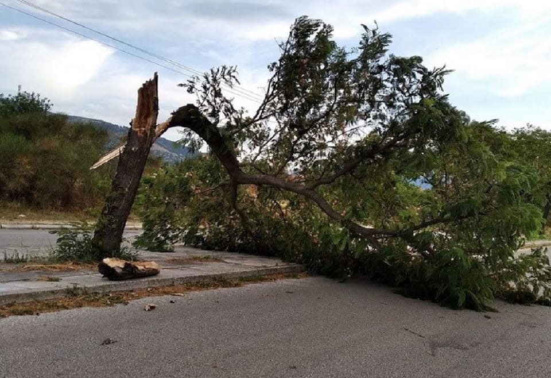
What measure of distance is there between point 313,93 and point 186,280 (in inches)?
177

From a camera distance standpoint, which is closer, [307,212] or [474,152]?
[474,152]

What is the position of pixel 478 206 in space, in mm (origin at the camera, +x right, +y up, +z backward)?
(2888, -249, -7578)

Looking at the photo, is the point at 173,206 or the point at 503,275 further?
the point at 173,206

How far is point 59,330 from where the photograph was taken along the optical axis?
16.5 ft

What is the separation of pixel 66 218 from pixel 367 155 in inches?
606

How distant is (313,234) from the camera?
10680 mm

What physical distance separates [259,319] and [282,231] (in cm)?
511

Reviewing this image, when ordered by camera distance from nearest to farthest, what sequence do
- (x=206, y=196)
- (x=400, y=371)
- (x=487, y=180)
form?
(x=400, y=371), (x=487, y=180), (x=206, y=196)

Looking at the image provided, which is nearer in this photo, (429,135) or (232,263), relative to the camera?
(429,135)

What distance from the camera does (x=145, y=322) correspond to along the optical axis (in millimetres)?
5582

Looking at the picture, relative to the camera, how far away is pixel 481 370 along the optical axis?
493cm

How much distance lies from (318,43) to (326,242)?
12.2 feet

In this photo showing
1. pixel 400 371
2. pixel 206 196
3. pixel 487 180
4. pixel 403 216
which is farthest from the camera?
pixel 206 196

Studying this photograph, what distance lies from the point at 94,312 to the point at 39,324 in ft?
2.33

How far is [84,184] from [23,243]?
11000 mm

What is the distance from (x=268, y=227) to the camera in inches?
453

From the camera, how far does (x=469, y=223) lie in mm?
7852

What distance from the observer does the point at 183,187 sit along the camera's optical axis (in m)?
10.7

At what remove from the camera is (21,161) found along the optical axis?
21688 millimetres

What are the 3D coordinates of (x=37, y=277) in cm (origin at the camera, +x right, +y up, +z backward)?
(-308, -114, -689)

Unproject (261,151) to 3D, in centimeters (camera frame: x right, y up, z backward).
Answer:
(-29, 77, -1113)

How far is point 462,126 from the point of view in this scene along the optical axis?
316 inches
